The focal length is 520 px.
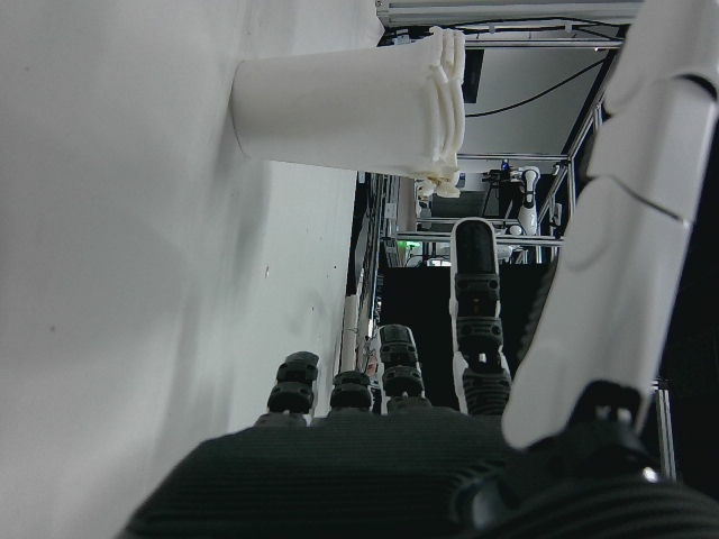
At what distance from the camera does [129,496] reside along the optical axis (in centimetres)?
17.8

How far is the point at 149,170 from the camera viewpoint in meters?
0.181

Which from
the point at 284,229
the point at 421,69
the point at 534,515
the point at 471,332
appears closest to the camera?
the point at 534,515

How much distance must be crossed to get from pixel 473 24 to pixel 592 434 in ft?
2.401

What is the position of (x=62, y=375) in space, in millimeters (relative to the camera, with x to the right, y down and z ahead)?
(-81, 28, 142)

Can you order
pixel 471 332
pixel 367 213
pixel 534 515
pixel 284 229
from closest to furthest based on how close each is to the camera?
1. pixel 534 515
2. pixel 471 332
3. pixel 284 229
4. pixel 367 213

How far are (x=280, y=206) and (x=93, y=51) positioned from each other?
20.0cm

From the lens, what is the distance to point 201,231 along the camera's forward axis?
0.226 meters

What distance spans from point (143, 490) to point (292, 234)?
22.1cm

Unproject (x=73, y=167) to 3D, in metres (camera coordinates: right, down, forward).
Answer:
(-0.079, -0.029, 0.143)

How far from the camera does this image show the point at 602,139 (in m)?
0.084

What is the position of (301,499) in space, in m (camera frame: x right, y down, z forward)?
(-0.008, 0.030, 0.070)

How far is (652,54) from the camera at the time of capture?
0.270ft

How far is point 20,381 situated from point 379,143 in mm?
174

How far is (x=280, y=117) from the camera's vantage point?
0.249m

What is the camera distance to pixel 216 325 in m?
0.246

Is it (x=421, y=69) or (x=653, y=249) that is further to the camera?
(x=421, y=69)

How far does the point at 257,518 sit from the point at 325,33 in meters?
0.449

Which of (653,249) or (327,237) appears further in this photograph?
(327,237)

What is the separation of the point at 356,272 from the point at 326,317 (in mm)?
237

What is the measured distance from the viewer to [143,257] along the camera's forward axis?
7.08 inches

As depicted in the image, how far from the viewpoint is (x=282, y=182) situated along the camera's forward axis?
0.346 metres

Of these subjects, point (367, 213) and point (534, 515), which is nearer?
point (534, 515)
